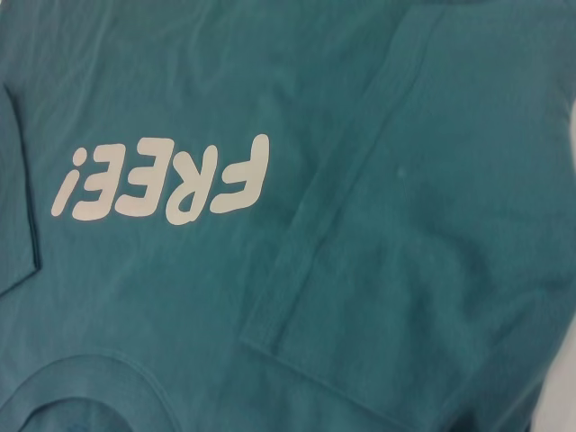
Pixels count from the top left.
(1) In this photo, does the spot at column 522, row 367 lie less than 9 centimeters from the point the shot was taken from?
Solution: Nope.
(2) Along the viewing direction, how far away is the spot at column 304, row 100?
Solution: 28.7 centimeters.
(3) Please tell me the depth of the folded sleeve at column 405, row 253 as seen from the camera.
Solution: 23.1 centimeters.
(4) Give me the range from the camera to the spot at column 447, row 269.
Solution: 22.0 centimeters.
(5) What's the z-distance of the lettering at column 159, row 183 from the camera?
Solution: 32.1 centimeters.
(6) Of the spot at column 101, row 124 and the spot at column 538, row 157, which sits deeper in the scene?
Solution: The spot at column 101, row 124.
